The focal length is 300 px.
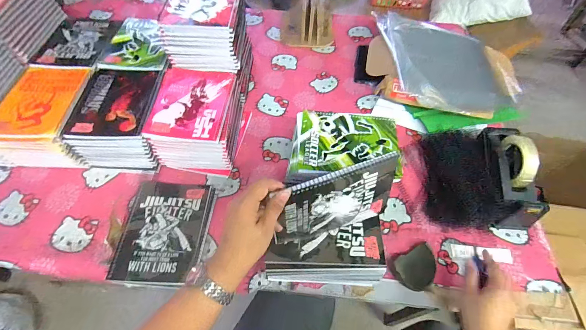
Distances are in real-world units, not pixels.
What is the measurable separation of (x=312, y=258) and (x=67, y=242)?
0.477 meters

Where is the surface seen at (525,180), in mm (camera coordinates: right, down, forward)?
(454, 31, 569)

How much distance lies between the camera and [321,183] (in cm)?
40.4

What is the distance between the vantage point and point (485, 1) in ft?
4.469

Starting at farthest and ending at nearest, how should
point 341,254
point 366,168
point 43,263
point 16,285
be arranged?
point 16,285
point 43,263
point 341,254
point 366,168

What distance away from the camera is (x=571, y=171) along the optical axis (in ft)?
3.965

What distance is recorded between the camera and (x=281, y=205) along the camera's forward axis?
0.381 m

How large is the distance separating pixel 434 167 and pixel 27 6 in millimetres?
996

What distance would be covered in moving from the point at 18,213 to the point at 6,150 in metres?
0.130

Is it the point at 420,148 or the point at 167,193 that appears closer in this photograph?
the point at 167,193

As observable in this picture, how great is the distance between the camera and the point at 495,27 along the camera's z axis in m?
1.375

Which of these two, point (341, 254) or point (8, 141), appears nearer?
point (341, 254)

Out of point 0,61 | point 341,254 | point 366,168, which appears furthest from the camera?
point 0,61

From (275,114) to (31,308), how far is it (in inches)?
43.98

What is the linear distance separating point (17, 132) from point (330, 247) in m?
0.649

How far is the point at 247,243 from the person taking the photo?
0.362m

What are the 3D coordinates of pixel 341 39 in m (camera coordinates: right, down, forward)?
(0.157, -0.403, 0.930)

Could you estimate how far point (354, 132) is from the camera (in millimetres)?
602

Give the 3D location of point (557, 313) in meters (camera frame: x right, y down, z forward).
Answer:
(0.478, 0.267, 0.536)

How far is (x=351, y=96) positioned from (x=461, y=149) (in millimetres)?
305

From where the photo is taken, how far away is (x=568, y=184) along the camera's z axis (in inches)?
48.27

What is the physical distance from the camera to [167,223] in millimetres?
595

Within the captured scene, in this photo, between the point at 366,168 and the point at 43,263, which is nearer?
the point at 366,168
